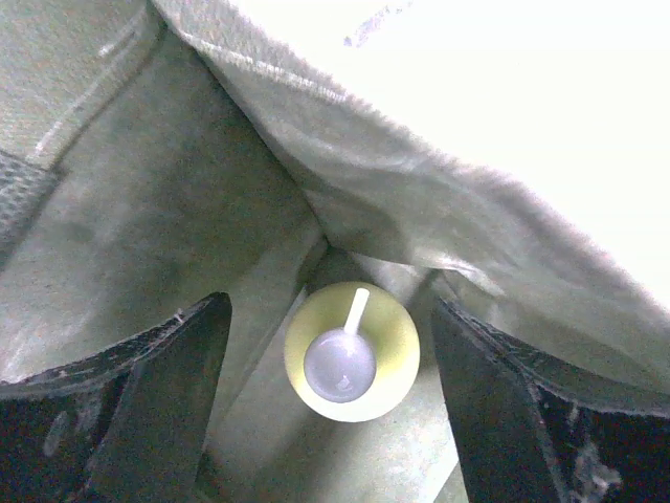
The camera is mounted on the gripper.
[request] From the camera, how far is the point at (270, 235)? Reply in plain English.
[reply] Around 202 mm.
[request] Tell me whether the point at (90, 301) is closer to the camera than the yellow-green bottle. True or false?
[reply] True
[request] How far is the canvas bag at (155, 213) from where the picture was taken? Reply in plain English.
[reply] Depth: 113 mm.
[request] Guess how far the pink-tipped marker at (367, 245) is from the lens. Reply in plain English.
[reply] I don't see a pink-tipped marker.
